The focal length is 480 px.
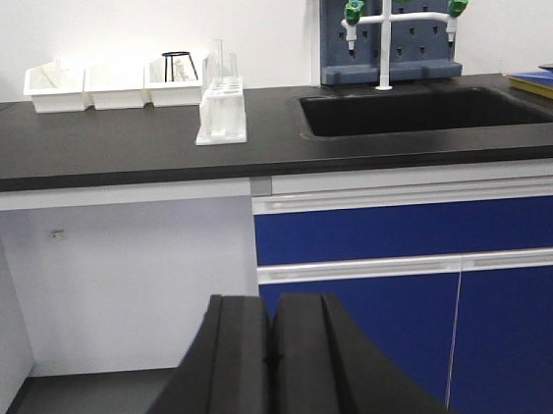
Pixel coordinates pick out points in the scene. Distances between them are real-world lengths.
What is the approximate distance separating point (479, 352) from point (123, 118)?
0.977 meters

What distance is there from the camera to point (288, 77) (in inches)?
60.07

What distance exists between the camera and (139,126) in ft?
3.718

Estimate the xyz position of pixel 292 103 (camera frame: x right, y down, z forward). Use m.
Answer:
(0.041, -0.268, 1.261)

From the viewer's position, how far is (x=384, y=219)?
90.3cm

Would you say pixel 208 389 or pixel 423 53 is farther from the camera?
pixel 423 53

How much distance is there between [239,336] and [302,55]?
1.491 meters

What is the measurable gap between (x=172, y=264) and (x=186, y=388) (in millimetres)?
1254

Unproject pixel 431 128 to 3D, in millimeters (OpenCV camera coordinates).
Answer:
(432, -221, 1370)

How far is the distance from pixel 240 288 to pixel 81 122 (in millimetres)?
597

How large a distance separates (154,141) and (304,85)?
66.9 cm

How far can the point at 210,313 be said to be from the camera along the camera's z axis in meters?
0.106

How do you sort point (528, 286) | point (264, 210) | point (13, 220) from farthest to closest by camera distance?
point (13, 220) → point (528, 286) → point (264, 210)

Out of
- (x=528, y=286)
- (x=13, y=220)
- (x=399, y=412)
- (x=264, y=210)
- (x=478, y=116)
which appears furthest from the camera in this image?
(x=478, y=116)

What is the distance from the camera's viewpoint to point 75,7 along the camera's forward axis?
1.429m

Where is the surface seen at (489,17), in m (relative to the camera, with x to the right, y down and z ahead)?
(0.642, -0.575, 1.490)

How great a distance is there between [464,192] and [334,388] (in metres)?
0.871

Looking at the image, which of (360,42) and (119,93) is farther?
(360,42)

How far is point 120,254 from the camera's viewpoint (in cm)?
128.6

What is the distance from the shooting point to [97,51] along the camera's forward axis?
4.853 feet

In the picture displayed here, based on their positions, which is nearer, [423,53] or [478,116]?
[478,116]

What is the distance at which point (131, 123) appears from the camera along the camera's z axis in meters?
1.169

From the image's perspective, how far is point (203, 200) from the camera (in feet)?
4.031
